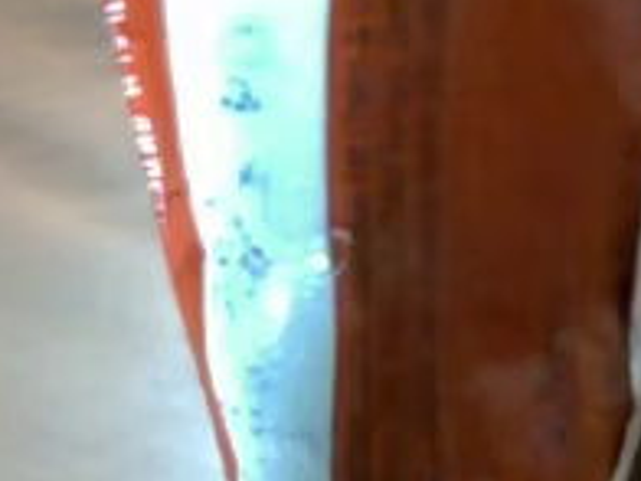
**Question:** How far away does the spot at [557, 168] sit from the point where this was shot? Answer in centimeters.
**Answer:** 5.1 centimeters.

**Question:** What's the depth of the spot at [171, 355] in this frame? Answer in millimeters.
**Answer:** 111 millimeters.

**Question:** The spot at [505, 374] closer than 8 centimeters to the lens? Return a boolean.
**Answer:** True

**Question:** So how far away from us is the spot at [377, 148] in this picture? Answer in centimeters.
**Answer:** 5.0 centimeters.

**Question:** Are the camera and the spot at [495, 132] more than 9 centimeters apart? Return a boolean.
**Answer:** False

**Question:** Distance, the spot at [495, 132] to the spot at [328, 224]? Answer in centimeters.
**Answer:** 0.9 centimeters.

